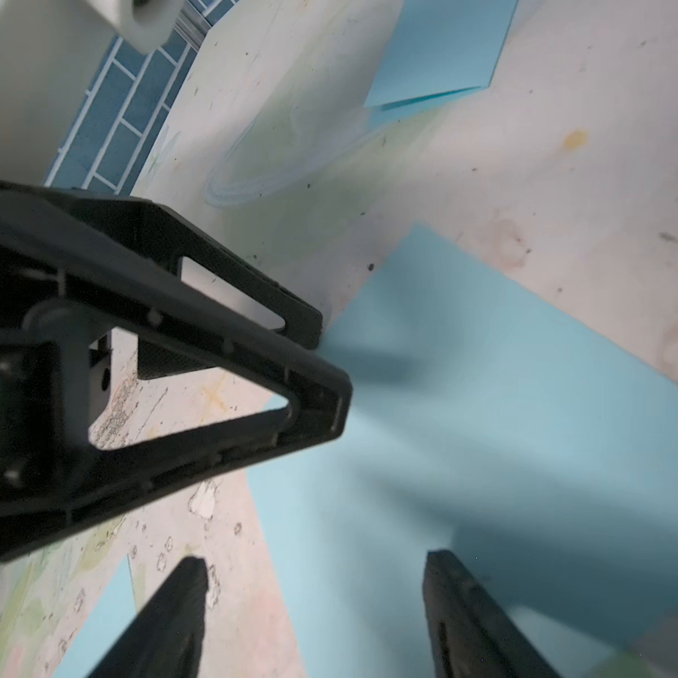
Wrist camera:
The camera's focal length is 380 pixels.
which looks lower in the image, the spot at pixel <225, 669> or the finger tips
the spot at pixel <225, 669>
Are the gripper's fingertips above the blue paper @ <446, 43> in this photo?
no
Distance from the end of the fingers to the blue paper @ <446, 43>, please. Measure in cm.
19.9
